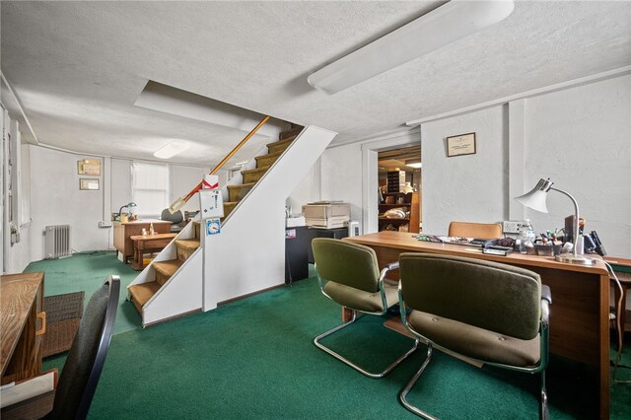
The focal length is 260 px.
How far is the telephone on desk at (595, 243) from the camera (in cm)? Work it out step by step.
Edges: (594, 230), (594, 253)
Physical span ≈ 15.1 cm
Span in the image = 253 - 230 = 23 px
Depth = focal length × physical span / span in the image = 260 × 15.1 / 23 = 170.7 cm
